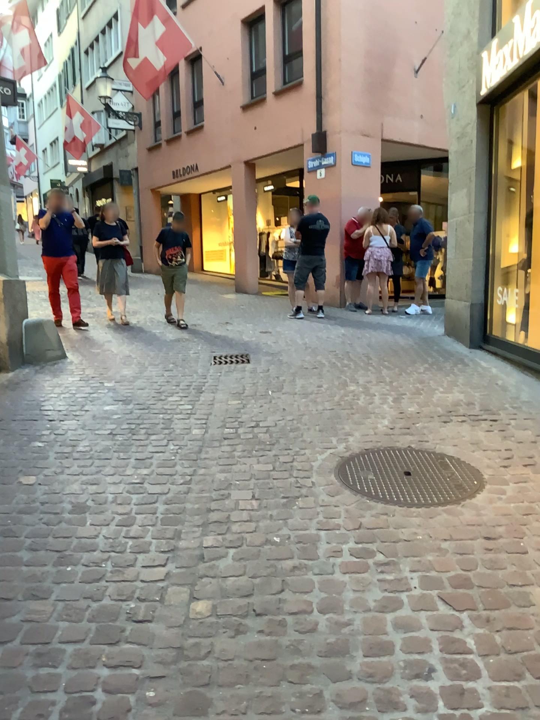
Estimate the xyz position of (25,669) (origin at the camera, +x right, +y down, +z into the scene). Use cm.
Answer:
(-70, 91, 171)

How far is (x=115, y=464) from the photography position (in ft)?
10.3

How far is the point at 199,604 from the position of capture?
198cm

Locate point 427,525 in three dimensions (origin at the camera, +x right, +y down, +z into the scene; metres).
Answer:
(0.64, 0.71, 2.43)

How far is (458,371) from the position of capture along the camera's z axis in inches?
192

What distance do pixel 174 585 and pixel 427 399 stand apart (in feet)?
8.38

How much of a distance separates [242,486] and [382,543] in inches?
31.9

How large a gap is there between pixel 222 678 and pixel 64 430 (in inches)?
92.2

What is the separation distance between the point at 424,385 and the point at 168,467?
2211mm

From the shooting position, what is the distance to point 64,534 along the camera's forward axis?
8.02ft

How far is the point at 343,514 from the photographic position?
256 centimetres

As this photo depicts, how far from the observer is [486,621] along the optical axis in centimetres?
183

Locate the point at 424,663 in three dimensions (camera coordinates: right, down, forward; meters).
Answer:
(0.44, 0.87, 1.68)

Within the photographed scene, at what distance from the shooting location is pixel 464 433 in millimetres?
3482

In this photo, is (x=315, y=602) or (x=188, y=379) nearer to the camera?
(x=315, y=602)

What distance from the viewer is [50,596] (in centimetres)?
204

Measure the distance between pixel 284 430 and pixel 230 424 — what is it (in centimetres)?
35

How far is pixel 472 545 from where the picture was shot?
7.41 ft

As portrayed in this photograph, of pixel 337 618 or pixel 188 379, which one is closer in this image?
pixel 337 618

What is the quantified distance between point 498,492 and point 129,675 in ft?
5.83
